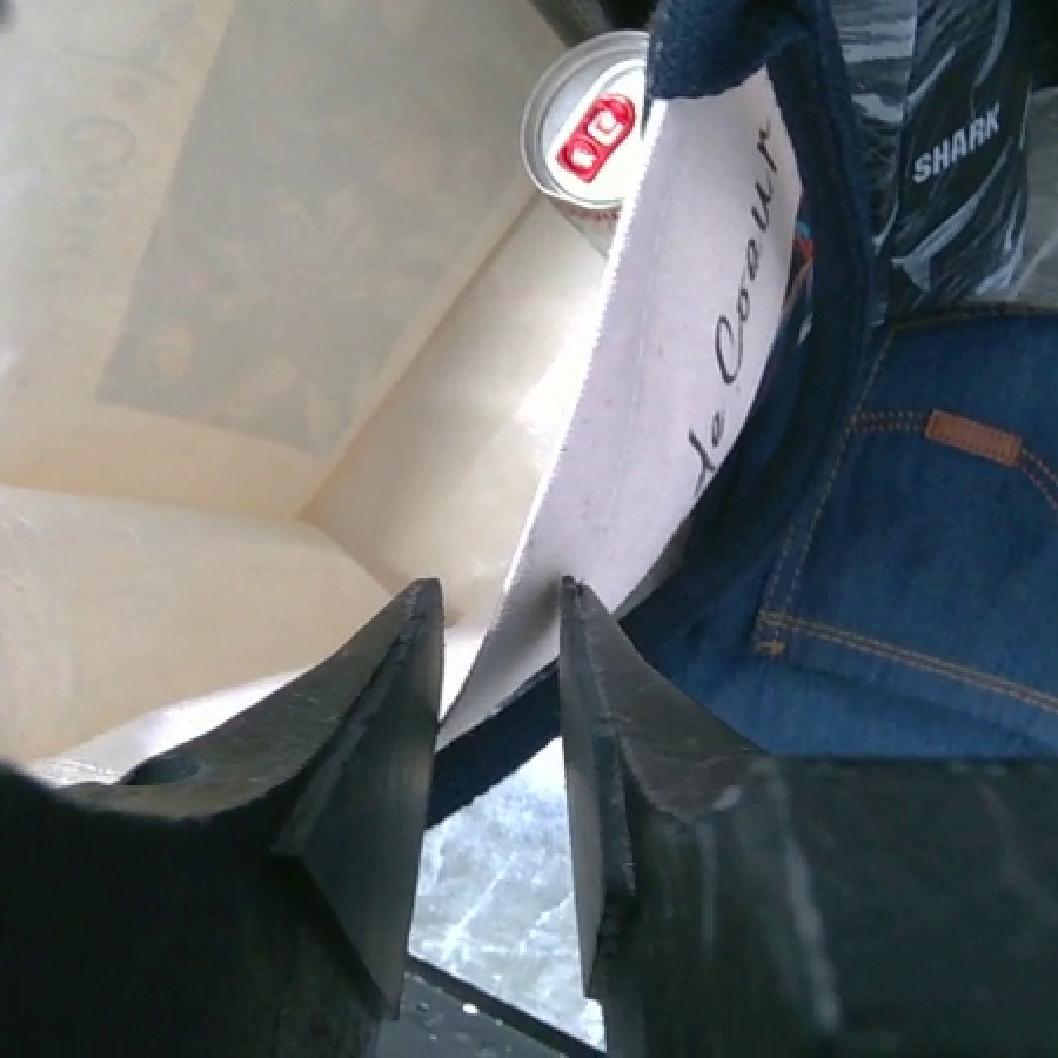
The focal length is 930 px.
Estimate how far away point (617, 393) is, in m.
0.145
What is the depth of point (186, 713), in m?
0.252
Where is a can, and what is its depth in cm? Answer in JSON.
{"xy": [584, 116], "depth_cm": 25.7}
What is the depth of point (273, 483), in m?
0.407
